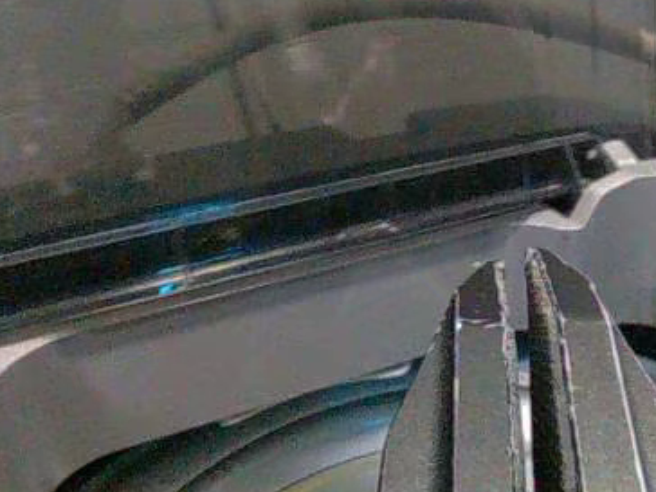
In this image, which is closer: the point at <534, 53> or the point at <200, 440>? Tell me briefly. That's the point at <534, 53>.
Is it the case that the point at <118, 42> is closer to the camera than the point at <655, 132>? yes
From the viewpoint of this shot, is the point at <391, 209> under 6in away? no
What's the as-the-crow-flies distance from the point at <118, 42> to the point at <446, 231>? Tell me briefly. Roughly 6.5in.
Find the depth of the point at <492, 255>. Tell me briefly. 14.0in from the camera.
